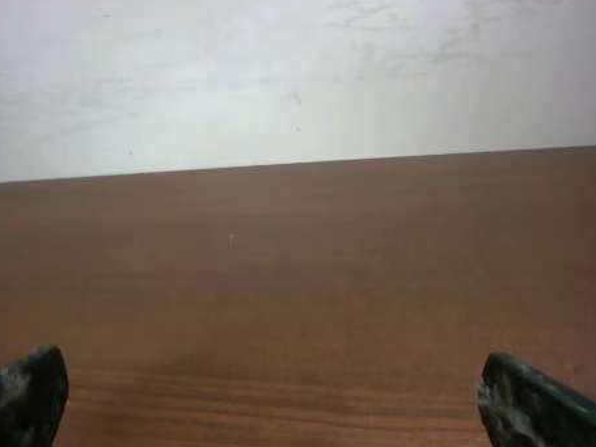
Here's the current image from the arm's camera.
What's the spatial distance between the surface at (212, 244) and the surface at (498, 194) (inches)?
13.0 inches.
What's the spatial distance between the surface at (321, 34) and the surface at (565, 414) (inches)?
21.4 inches.
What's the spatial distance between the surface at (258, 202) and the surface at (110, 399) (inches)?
11.7 inches.
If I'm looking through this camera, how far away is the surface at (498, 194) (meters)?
0.497 meters.
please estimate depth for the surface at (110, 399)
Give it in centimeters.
29.9 centimeters.
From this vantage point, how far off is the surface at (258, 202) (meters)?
0.540 meters.
